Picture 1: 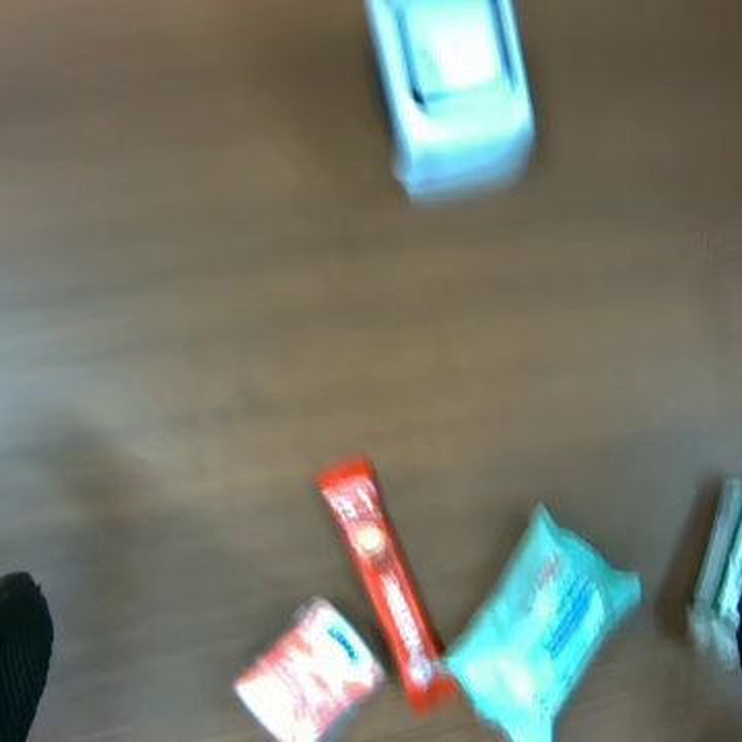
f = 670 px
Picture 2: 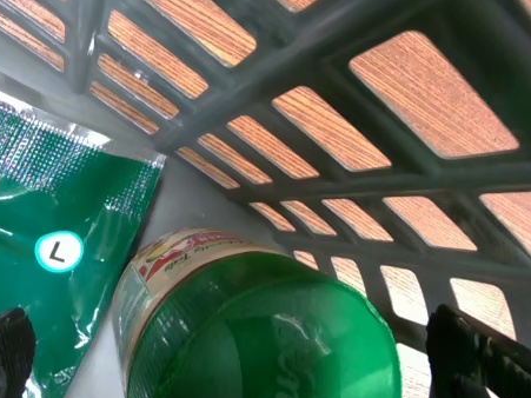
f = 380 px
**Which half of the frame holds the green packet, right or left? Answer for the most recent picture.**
Left.

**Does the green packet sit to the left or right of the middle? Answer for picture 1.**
Right.

